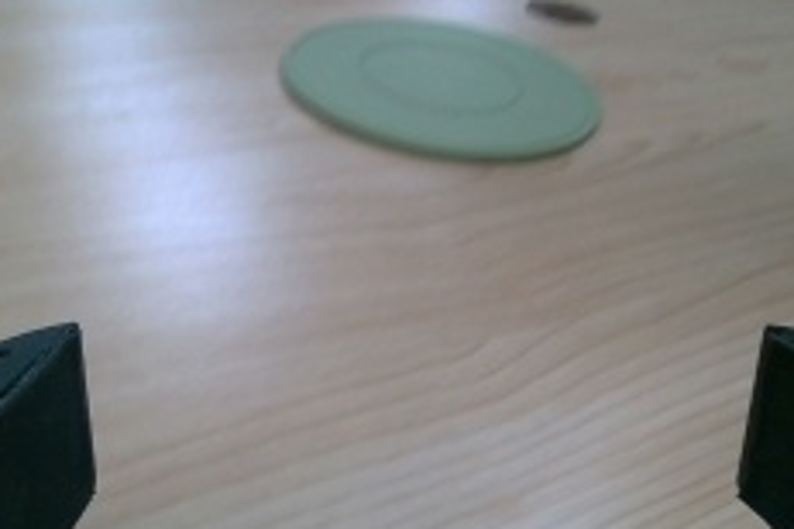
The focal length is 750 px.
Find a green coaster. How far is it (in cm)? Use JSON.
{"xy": [438, 87], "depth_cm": 36.4}
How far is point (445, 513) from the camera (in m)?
0.18
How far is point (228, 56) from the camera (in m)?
0.38
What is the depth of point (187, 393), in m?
0.20
